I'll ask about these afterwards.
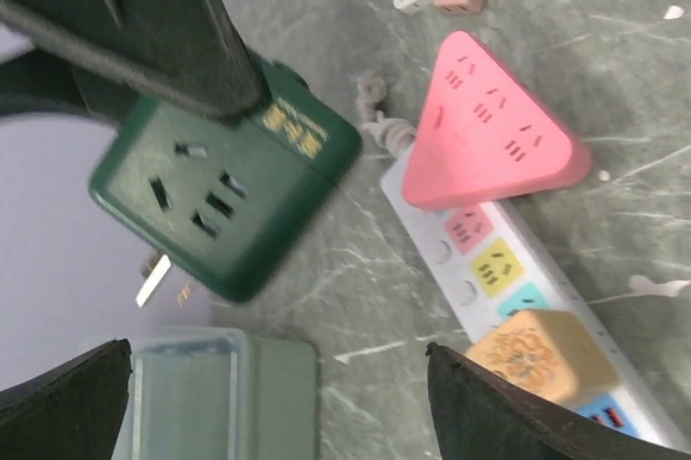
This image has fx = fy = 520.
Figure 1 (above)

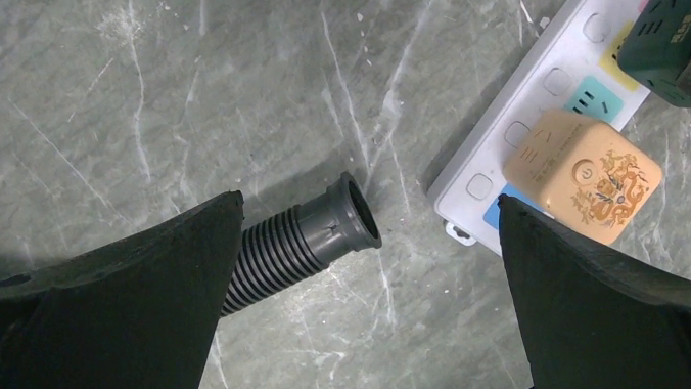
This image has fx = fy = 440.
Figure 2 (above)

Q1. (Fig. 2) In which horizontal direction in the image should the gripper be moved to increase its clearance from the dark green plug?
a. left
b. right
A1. a

